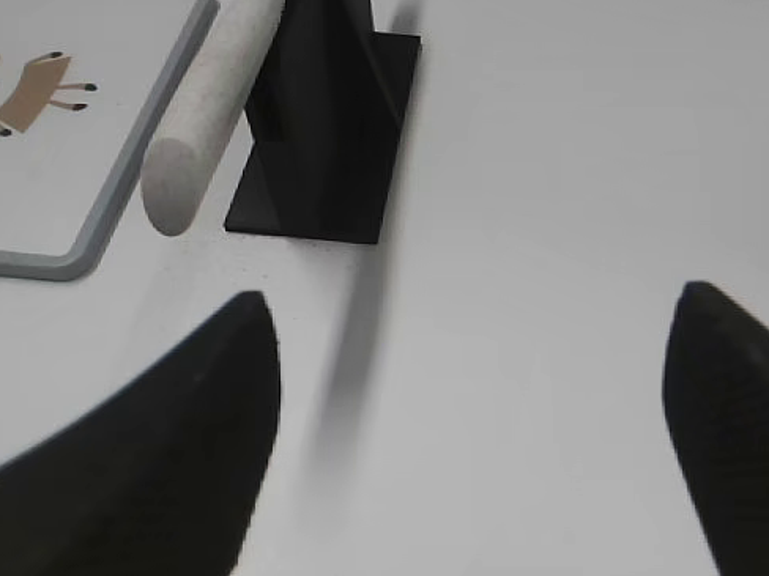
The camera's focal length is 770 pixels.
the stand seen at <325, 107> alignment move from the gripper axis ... Left by 69 mm, down by 47 mm
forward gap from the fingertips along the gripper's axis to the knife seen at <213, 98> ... 140 mm
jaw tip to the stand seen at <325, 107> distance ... 274 mm
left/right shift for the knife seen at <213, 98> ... Left by 82 mm
